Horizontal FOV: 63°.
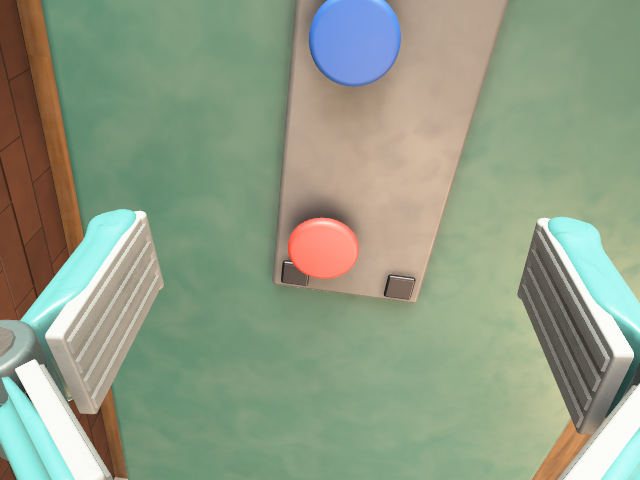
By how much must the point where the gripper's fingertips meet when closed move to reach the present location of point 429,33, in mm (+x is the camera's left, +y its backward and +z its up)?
(-65, -192, 133)

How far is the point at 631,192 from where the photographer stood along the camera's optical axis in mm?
391

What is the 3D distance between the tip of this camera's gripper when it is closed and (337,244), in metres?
0.26

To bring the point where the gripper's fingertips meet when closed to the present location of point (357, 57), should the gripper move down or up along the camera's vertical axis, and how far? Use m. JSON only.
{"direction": "up", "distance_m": 0.115}

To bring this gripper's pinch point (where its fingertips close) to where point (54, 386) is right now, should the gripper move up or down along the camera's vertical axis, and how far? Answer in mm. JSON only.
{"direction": "down", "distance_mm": 22}

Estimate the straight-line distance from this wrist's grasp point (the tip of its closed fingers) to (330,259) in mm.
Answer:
273

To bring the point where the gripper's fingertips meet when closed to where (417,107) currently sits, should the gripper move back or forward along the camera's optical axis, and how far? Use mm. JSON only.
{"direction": "forward", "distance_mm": 220}

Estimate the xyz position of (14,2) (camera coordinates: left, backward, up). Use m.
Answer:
(0.718, -1.220, 0.558)

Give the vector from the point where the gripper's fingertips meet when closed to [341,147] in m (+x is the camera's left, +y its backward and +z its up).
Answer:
(-0.011, -0.241, 0.070)

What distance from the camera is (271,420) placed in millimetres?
583

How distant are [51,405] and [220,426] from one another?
0.55m

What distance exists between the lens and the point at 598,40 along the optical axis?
331 millimetres

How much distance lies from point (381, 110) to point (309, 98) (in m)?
0.05

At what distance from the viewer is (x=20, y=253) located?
1387 millimetres

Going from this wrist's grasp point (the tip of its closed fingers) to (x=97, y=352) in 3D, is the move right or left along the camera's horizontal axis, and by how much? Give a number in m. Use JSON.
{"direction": "left", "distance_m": 0.052}

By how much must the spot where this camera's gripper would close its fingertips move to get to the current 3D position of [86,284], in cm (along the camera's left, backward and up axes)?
(5.3, 2.8, -0.6)

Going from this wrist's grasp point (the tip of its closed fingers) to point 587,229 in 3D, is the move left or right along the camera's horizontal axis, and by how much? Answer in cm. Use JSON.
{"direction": "right", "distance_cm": 5.7}

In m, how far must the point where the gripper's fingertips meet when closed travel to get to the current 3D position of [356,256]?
0.27

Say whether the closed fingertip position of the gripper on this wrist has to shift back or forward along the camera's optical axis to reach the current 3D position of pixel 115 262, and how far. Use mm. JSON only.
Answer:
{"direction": "back", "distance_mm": 20}

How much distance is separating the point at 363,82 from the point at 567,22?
0.13m
